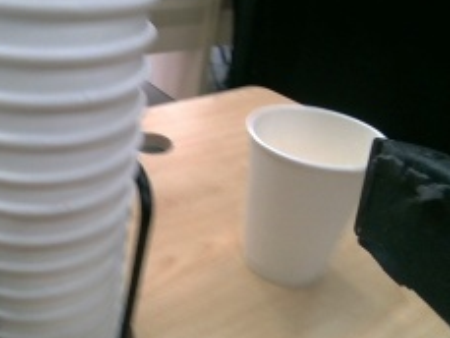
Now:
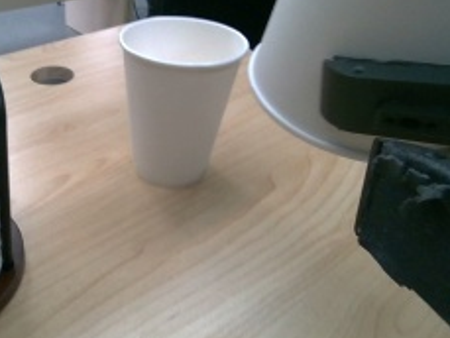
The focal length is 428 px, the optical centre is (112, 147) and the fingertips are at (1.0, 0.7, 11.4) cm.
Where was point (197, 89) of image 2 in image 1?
[324, 189]
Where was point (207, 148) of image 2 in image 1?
[327, 249]
